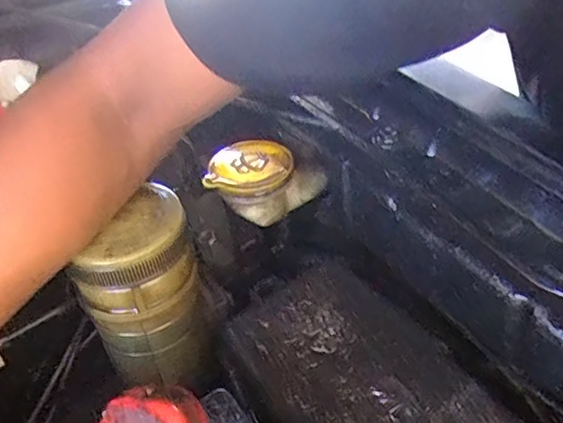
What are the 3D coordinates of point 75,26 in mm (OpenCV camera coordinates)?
(-204, -183, 545)

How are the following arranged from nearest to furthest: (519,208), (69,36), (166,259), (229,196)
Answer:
(519,208) → (166,259) → (229,196) → (69,36)

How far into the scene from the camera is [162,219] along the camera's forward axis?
33.6 cm

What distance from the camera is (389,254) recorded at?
358mm

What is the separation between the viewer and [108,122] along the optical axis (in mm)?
298

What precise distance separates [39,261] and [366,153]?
21.4 centimetres

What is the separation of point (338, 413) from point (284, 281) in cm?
10.3

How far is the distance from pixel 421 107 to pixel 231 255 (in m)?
0.204

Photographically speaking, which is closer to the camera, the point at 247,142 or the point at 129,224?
the point at 129,224

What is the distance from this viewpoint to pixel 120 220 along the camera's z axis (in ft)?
1.074

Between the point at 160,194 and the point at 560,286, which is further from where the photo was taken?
the point at 160,194

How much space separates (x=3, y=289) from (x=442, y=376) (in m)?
0.246

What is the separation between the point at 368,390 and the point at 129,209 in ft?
0.581

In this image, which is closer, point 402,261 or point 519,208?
point 519,208

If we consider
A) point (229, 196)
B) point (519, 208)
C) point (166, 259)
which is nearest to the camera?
point (519, 208)

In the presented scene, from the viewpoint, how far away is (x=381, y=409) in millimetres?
310

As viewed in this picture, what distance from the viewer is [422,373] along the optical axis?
0.323 metres

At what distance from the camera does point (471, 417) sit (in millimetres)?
308

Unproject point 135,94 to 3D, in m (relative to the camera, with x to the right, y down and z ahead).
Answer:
(-0.079, -0.064, 0.299)

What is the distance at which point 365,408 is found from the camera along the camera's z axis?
31.1cm

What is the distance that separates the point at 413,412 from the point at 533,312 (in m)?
0.087

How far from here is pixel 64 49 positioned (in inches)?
21.70

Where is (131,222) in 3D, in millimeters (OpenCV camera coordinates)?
(-90, 6, 330)
